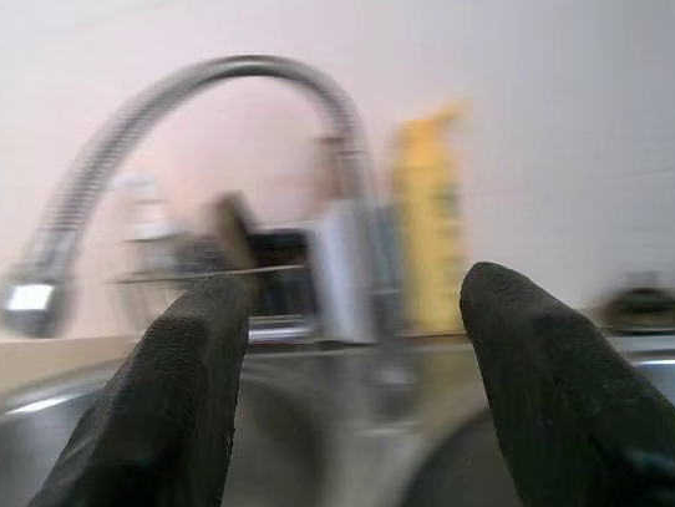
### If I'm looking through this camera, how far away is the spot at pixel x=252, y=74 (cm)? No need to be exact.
It's roughly 34 cm from the lens.

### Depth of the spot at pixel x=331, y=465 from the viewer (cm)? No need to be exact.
30 cm.

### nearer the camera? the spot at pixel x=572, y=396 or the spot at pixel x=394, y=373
Pretty sure it's the spot at pixel x=572, y=396.

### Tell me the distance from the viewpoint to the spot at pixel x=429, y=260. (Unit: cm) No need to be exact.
I'd say 43 cm.

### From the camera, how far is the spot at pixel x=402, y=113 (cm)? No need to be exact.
The depth is 45 cm.

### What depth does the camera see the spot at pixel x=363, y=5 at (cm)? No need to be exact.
Looks like 44 cm.

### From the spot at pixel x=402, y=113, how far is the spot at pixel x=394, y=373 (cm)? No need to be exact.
Just about 22 cm.

